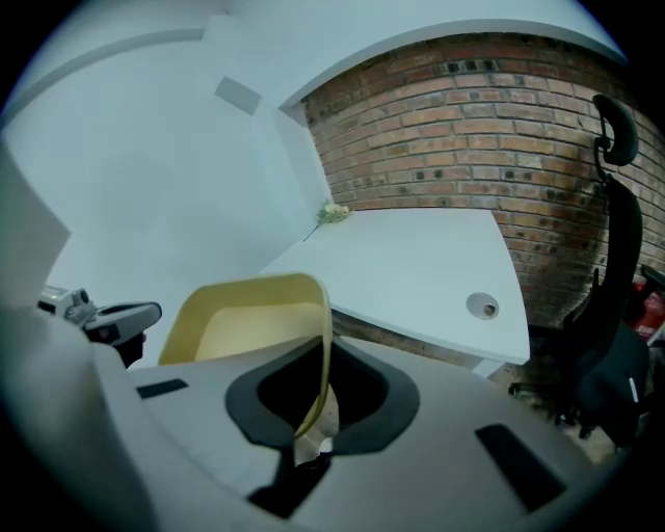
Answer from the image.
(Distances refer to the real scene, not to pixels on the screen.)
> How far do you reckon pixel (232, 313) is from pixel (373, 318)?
They're about 0.248 m apart.
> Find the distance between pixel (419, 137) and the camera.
Estimated at 0.478 m.
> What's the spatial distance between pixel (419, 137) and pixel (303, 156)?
Estimated: 0.564 m.
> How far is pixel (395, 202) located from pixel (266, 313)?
Estimated: 0.763 m.
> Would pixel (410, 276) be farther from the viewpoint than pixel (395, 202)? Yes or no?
No.
